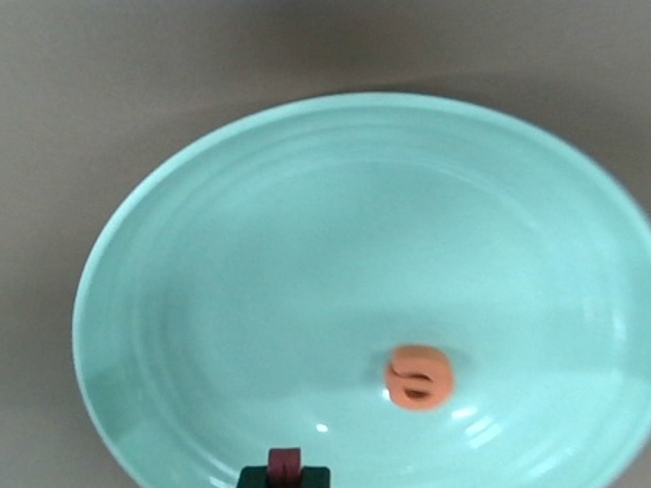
| nearer the camera, the spot at (284, 457) or the spot at (65, 280) | The spot at (284, 457) |
| the spot at (40, 327) z-depth | 223 mm |
| the spot at (99, 416) observed depth | 208 mm |
| the spot at (429, 363) depth estimate | 216 mm |
| the spot at (557, 272) z-depth | 201 mm |
| the spot at (325, 311) distance to camera | 212 mm |
